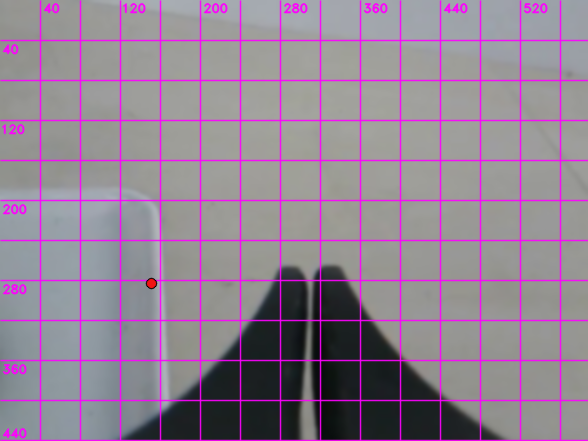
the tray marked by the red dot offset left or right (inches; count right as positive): -4
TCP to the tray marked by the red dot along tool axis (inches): 7
